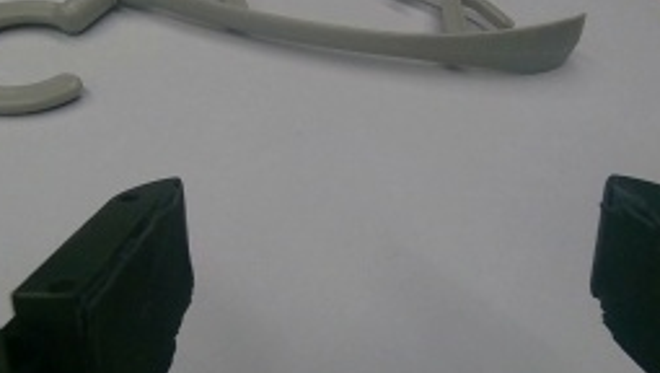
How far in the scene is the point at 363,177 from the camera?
0.716 ft

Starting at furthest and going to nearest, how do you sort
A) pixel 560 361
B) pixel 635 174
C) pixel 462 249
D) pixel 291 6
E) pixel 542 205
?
pixel 291 6 > pixel 635 174 > pixel 542 205 > pixel 462 249 > pixel 560 361

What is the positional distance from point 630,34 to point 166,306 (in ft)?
1.125

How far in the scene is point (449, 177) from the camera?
8.94 inches

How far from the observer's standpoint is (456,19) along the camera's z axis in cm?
29.5

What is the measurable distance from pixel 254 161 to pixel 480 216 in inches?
3.50

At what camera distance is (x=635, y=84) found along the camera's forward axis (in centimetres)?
30.1

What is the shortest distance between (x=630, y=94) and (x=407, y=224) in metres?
0.168

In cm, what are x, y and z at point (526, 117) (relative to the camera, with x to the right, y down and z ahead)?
(9.3, -3.2, 26.3)

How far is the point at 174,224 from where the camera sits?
8.9 cm

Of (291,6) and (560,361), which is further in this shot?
(291,6)

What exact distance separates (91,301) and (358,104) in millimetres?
192

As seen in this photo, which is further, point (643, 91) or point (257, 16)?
point (643, 91)

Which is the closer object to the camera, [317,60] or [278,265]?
[278,265]

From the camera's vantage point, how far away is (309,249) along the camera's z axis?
0.192 m

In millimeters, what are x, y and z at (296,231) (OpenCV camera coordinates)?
(-11, 16, 196)

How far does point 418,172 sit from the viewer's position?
0.741 ft

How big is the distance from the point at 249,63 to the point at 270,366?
5.47 inches

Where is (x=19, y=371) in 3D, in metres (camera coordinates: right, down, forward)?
(-0.036, 0.021, 0.066)

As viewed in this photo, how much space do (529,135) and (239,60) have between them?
135 millimetres

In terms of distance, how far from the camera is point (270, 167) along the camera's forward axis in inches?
8.38

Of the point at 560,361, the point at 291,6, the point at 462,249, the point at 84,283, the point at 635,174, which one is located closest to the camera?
the point at 84,283

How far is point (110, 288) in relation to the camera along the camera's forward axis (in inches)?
2.70
